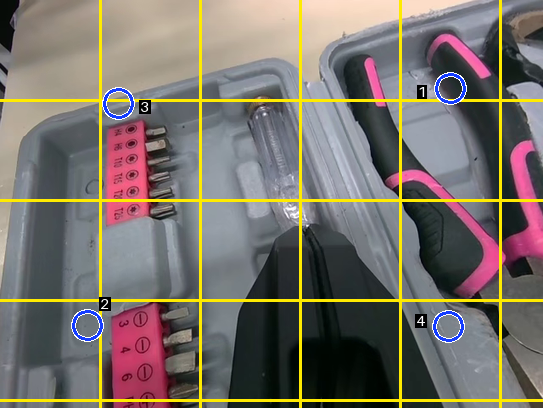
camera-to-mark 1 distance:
13.8 centimetres.
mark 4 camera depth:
9.4 centimetres.
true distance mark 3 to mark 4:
14.6 centimetres.
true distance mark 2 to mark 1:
16.7 centimetres.
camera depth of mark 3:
14.0 centimetres.
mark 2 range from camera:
11.7 centimetres.
